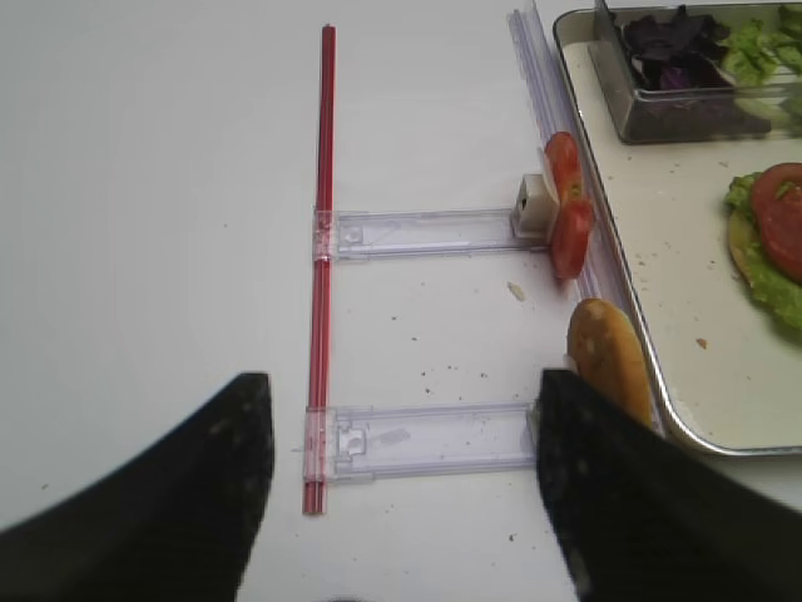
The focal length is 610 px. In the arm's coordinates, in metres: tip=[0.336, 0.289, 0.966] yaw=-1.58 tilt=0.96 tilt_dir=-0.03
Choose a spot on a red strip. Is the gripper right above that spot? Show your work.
Red strip: at (321, 287)
Spot straight below the gripper: (390, 571)
Gap right in the picture ≈ -0.043 m
Gap up in the picture ≈ 0.162 m
Picture right, in the arm's axes = (cos(yaw), sin(yaw)) = (cos(-1.58), sin(-1.58)) = (-0.009, -1.000)
Picture up, in the arm's axes = (-sin(yaw), cos(yaw)) = (1.000, -0.009)
Move = gap right × picture right + gap up × picture up = -0.043 × (-0.009, -1.000) + 0.162 × (1.000, -0.009) = (0.162, 0.042) m
Target = tip + move = (0.336, 0.289) + (0.162, 0.042) = (0.498, 0.331) m
Length of the move = √(0.162² + 0.042²) = 0.167 m
Lined up (within 0.02 m)? 0.167 ≥ 0.02, so no
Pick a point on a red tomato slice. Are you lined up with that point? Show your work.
Red tomato slice: at (778, 213)
Spot straight below the gripper: (390, 571)
Gap right in the picture ≈ 0.229 m
Gap up in the picture ≈ 0.185 m
Picture right, in the arm's axes = (cos(yaw), sin(yaw)) = (cos(-1.58), sin(-1.58)) = (-0.009, -1.000)
Picture up, in the arm's axes = (-sin(yaw), cos(yaw)) = (1.000, -0.009)
Move = gap right × picture right + gap up × picture up = 0.229 × (-0.009, -1.000) + 0.185 × (1.000, -0.009) = (0.183, -0.231) m
Target = tip + move = (0.336, 0.289) + (0.183, -0.231) = (0.519, 0.058) m
Length of the move = √(0.183² + (-0.231)²) = 0.295 m
Lined up (within 0.02 m)? 0.295 ≥ 0.02, so no
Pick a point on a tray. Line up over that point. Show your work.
Tray: at (724, 369)
Spot straight below the gripper: (390, 571)
Gap right in the picture ≈ 0.190 m
Gap up in the picture ≈ 0.102 m
Picture right, in the arm's axes = (cos(yaw), sin(yaw)) = (cos(-1.58), sin(-1.58)) = (-0.009, -1.000)
Picture up, in the arm's axes = (-sin(yaw), cos(yaw)) = (1.000, -0.009)
Move = gap right × picture right + gap up × picture up = 0.190 × (-0.009, -1.000) + 0.102 × (1.000, -0.009) = (0.100, -0.191) m
Target = tip + move = (0.336, 0.289) + (0.100, -0.191) = (0.436, 0.098) m
Length of the move = √(0.100² + (-0.191)²) = 0.216 m
Lined up to begin with (within 0.02 m)? 0.216 ≥ 0.02, so no
